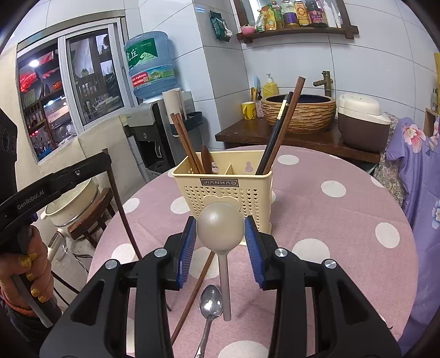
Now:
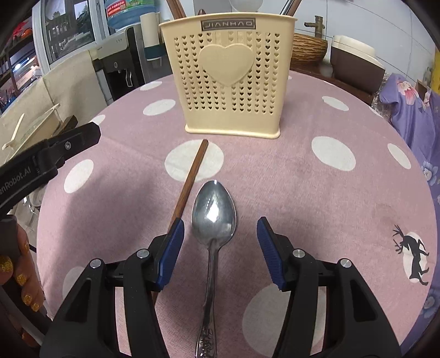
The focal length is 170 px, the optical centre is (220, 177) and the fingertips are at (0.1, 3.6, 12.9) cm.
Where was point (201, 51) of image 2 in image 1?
[204, 197]
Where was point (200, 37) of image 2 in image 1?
[201, 189]
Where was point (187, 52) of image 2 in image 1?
[194, 196]
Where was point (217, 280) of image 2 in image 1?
[209, 335]
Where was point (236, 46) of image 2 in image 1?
[227, 197]
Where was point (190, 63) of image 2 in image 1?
[198, 203]
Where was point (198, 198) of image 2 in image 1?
[203, 293]
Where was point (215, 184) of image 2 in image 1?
[214, 288]
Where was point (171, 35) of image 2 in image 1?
[182, 184]
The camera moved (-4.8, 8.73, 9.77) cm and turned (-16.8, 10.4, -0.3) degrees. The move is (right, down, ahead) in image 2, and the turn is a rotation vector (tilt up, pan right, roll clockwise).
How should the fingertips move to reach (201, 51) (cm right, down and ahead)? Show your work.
In image 1: (204, 197)
Lens distortion: too large to triangulate
Depth ~ 13.7 cm
Right of the camera ~ -1.9 cm
Down from the camera ~ -12.9 cm
Offset = (right, down, depth) - fingertips = (-1.9, -12.9, 13.7) - (0.1, 3.6, 12.9) = (-2.0, -16.5, 0.8) cm
Between the fingers? no
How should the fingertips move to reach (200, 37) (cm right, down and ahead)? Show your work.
In image 1: (201, 189)
Lens distortion: too large to triangulate
Depth ~ 12.5 cm
Right of the camera ~ -2.0 cm
Down from the camera ~ -13.9 cm
Offset = (right, down, depth) - fingertips = (-2.0, -13.9, 12.5) - (0.1, 3.6, 12.9) = (-2.1, -17.5, -0.4) cm
Between the fingers? no
